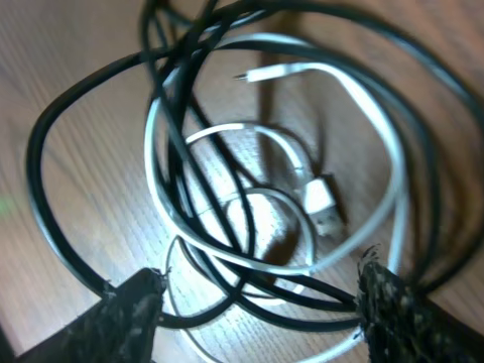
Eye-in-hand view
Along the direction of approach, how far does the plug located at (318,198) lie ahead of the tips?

0.068 meters

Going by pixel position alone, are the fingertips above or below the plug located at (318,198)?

Below

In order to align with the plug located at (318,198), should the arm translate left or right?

Right

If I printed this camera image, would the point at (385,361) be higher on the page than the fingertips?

No

